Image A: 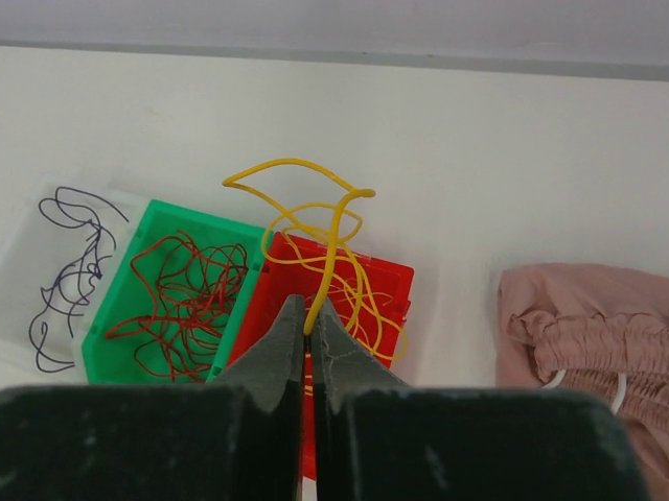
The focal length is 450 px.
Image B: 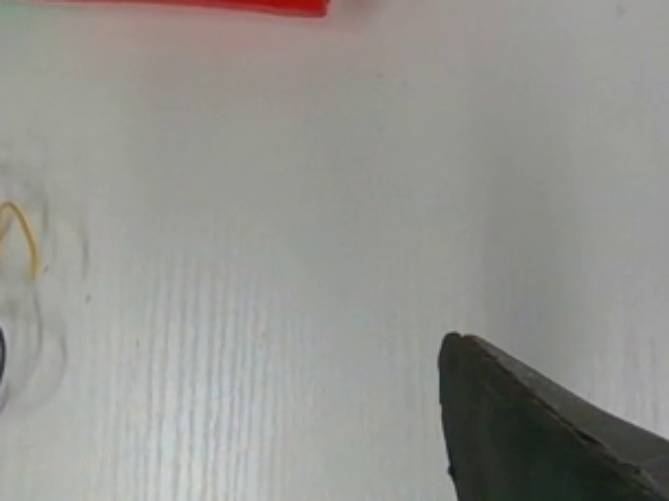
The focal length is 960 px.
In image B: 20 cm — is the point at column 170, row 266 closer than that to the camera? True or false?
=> False.
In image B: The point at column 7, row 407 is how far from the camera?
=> 34.0 cm.
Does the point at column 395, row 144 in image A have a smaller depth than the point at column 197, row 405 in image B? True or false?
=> False.
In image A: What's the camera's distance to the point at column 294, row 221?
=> 45.6 cm.
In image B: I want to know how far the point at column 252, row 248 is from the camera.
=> 32.8 cm.
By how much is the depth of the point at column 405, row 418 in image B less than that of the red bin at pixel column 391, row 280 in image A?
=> 5.5 cm.
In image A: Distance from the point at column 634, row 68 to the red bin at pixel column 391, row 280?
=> 40.1 cm.
